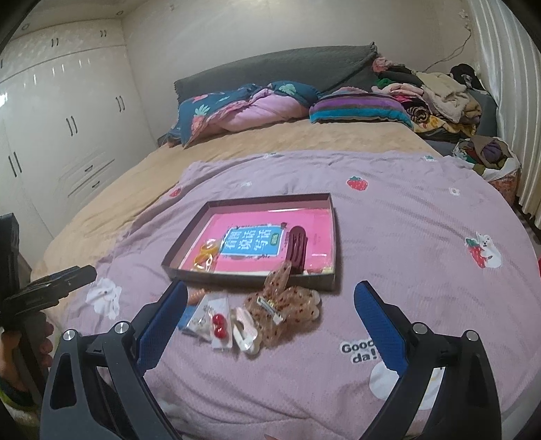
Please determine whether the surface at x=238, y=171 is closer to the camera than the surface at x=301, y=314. No.
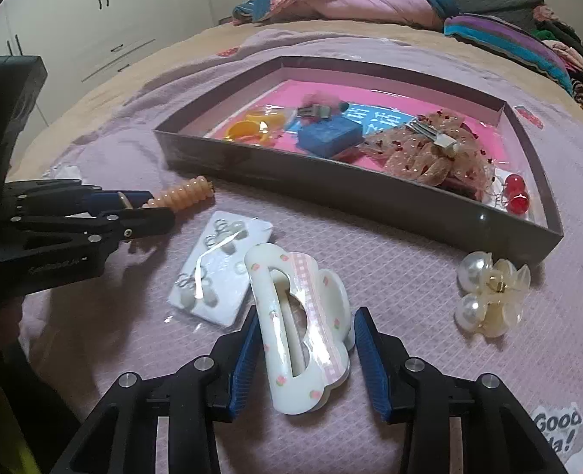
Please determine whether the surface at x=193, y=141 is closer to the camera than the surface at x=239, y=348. No.
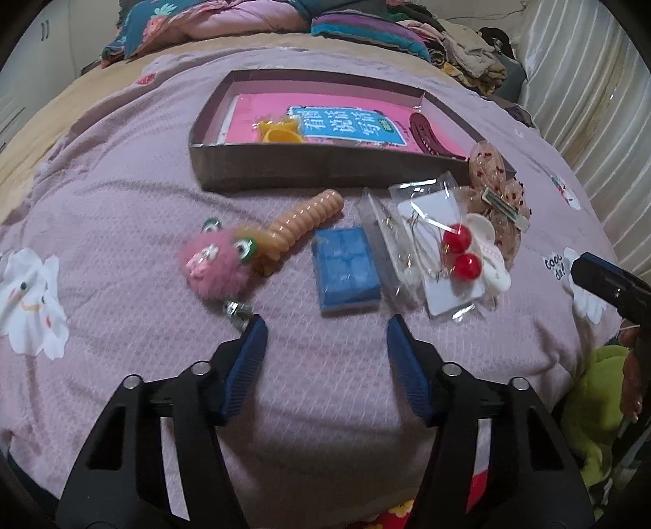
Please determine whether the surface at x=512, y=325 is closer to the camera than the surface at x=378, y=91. Yes.
